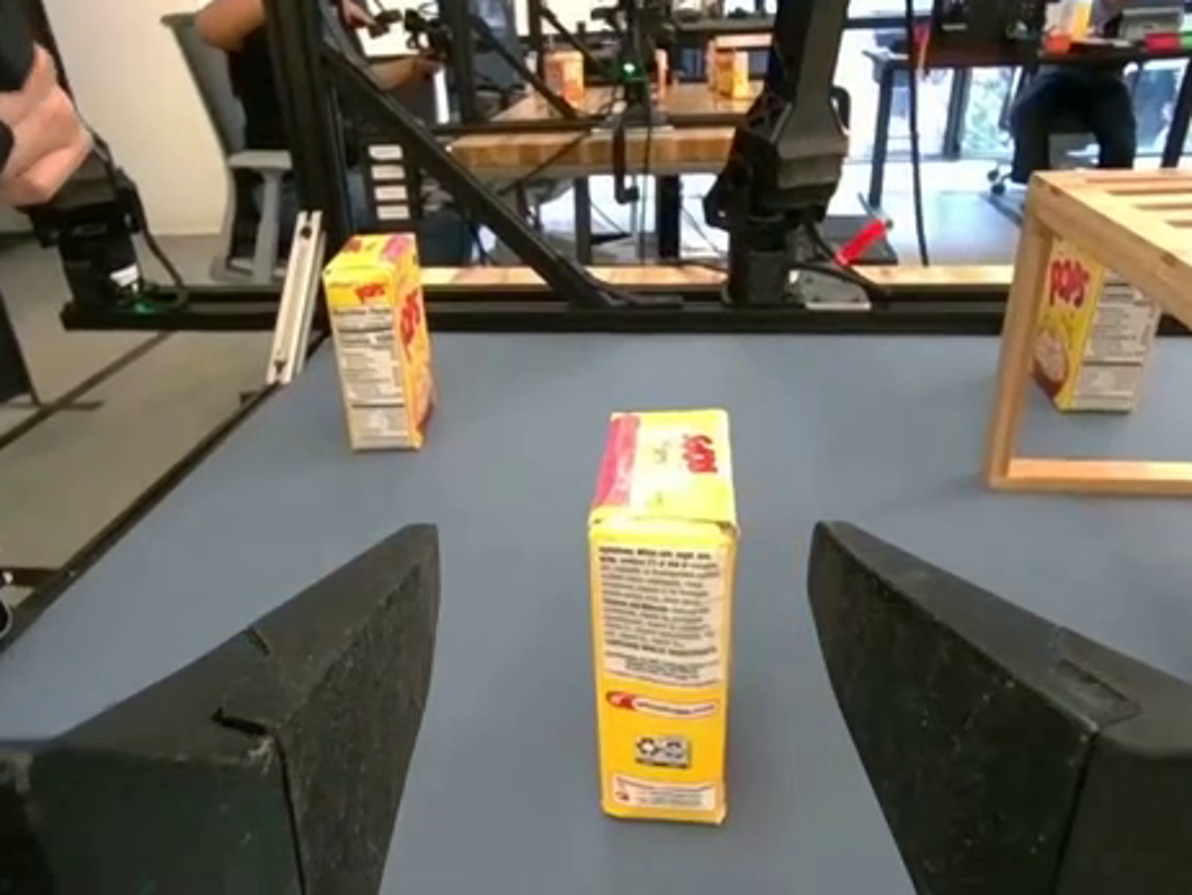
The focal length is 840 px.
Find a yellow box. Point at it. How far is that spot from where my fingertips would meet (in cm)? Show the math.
Where the fingertips would meet: pixel (647, 563), depth ≈ 10.9 cm
Yellow box: pixel (664, 496), depth ≈ 24.4 cm
Forward = object depth − fingertip depth = 24.4 − 10.9 = 13.5 cm
Right of the fingertips ≈ 1.8 cm
Down from the fingertips ≈ 0.3 cm
Total distance = √(forward² + right² + down²) = √(13.5² + 1.8² + 0.3²) = 13.6 cm
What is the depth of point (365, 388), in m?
0.52
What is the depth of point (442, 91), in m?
1.86
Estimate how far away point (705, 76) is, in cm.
233.9
